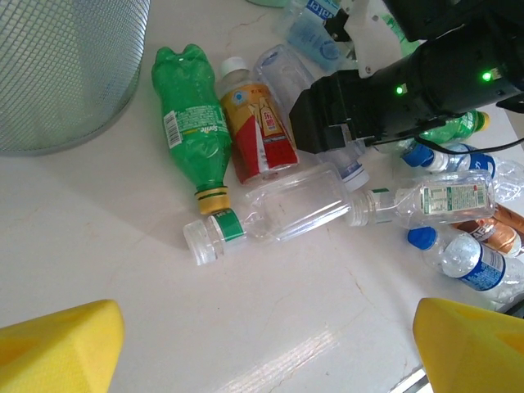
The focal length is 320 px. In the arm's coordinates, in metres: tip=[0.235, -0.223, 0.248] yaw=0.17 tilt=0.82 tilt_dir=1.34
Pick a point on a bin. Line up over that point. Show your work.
Bin: at (65, 65)
Going straight down, the gripper lands at: (172, 300)
Error right in the image ≈ -0.087 m
Error up in the image ≈ 0.138 m
Image right, in the arm's axes = (cos(yaw), sin(yaw)) = (cos(0.17), sin(0.17)) = (0.986, 0.169)
Image up, in the arm's axes = (-sin(yaw), cos(yaw)) = (-0.169, 0.986)
Move = error right × image right + error up × image up = -0.087 × (0.986, 0.169) + 0.138 × (-0.169, 0.986) = (-0.109, 0.121) m
Goal = tip + move = (0.235, -0.223) + (-0.109, 0.121) = (0.126, -0.102) m
Distance to move = √((-0.109)² + 0.121²) = 0.163 m
Lined up to begin with (within 0.02 m)? 0.163 ≥ 0.02, so no
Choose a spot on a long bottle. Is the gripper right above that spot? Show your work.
Long bottle: at (286, 209)
Going straight down, the gripper lands at: (172, 300)
Error right in the image ≈ 0.095 m
Error up in the image ≈ 0.083 m
Image right, in the arm's axes = (cos(yaw), sin(yaw)) = (cos(0.17), sin(0.17)) = (0.986, 0.169)
Image up, in the arm's axes = (-sin(yaw), cos(yaw)) = (-0.169, 0.986)
Move = error right × image right + error up × image up = 0.095 × (0.986, 0.169) + 0.083 × (-0.169, 0.986) = (0.080, 0.098) m
Goal = tip + move = (0.235, -0.223) + (0.080, 0.098) = (0.315, -0.125) m
Distance to move = √(0.080² + 0.098²) = 0.127 m
Lined up (within 0.02 m)? 0.127 ≥ 0.02, so no
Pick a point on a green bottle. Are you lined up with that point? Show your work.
Green bottle: at (192, 123)
Going straight down, the gripper lands at: (172, 300)
Error right in the image ≈ 0.001 m
Error up in the image ≈ 0.152 m
Image right, in the arm's axes = (cos(yaw), sin(yaw)) = (cos(0.17), sin(0.17)) = (0.986, 0.169)
Image up, in the arm's axes = (-sin(yaw), cos(yaw)) = (-0.169, 0.986)
Move = error right × image right + error up × image up = 0.001 × (0.986, 0.169) + 0.152 × (-0.169, 0.986) = (-0.025, 0.150) m
Goal = tip + move = (0.235, -0.223) + (-0.025, 0.150) = (0.210, -0.073) m
Distance to move = √((-0.025)² + 0.150²) = 0.152 m
Lined up (within 0.02 m)? 0.152 ≥ 0.02, so no
